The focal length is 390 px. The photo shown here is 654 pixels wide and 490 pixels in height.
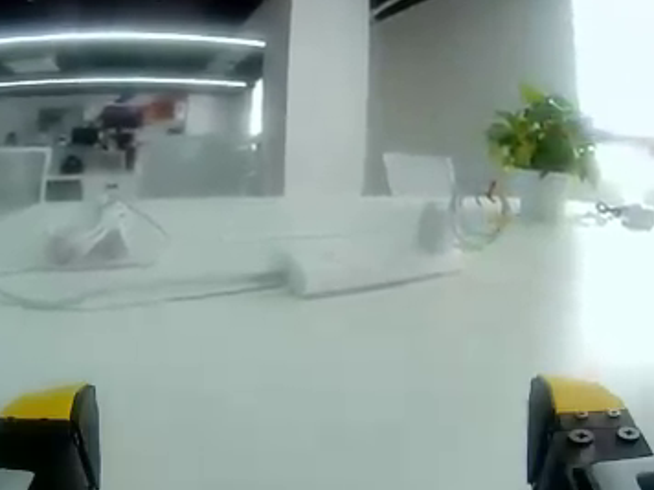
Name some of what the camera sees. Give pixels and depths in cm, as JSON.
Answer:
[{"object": "power strip", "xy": [370, 270], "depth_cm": 36.9}, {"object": "charger", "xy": [94, 239], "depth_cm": 38.5}, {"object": "potted plant", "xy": [541, 134], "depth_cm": 83.1}]

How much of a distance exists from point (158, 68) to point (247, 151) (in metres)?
3.22

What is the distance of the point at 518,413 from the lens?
0.18 metres

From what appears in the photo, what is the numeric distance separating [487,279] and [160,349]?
34.5 cm

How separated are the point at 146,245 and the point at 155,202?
445mm

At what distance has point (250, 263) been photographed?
0.45 meters

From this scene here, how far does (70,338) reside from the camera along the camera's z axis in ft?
0.75

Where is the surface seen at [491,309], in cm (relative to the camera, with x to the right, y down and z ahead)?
(15.1, 6.1, 33.4)

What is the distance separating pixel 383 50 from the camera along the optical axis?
3.07 metres

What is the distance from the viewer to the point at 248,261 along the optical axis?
451 millimetres

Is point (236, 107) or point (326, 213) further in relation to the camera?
point (236, 107)

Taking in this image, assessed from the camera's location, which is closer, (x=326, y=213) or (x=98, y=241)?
(x=98, y=241)

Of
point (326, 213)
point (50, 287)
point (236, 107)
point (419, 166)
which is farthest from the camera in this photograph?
point (236, 107)

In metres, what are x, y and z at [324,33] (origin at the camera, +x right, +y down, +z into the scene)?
(-0.002, -1.572, 2.612)

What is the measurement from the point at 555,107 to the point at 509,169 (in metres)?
0.23

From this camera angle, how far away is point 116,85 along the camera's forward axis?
346.1 centimetres

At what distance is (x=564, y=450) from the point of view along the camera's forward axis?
7.0 centimetres

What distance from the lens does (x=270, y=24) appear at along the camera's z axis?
284.0cm
